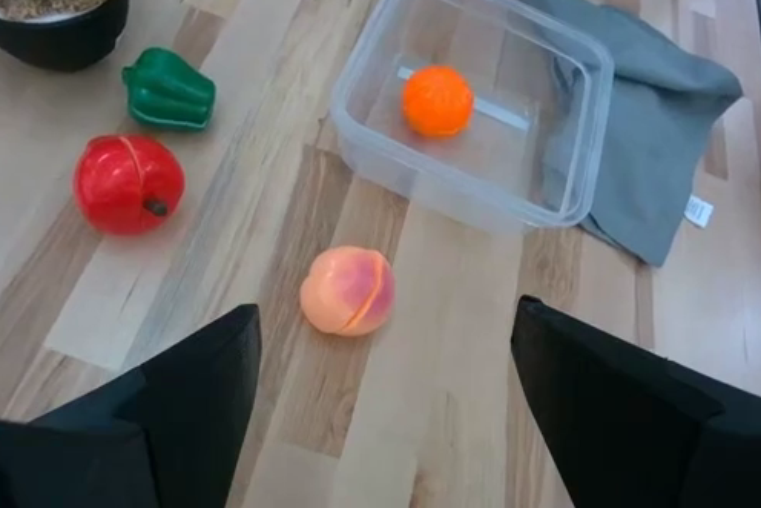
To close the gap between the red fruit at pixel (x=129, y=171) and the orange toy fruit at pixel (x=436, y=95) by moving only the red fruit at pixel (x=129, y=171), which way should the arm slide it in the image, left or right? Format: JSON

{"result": "right"}

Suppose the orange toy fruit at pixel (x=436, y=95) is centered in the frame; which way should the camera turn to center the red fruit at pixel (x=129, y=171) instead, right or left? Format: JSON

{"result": "left"}

